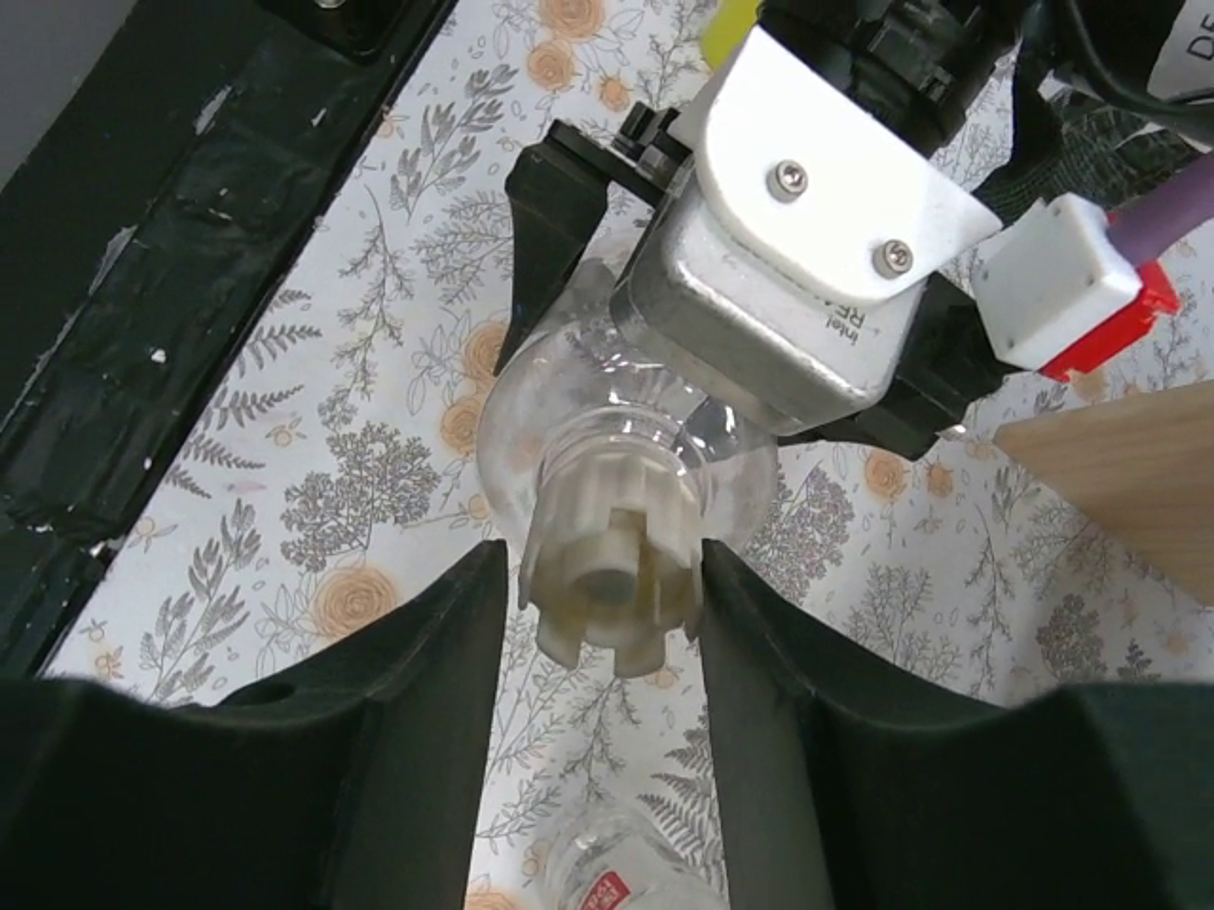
The width across the white cap at (609,577) works out to 30 millimetres.
The segment joining the white cap at (609,577) and the bottle at (613,465) has a length of 22 millimetres.
The white cap at (609,577) has a depth from the camera of 122 millimetres.
The camera sees the bottle at (613,465) at a depth of 133 millimetres.
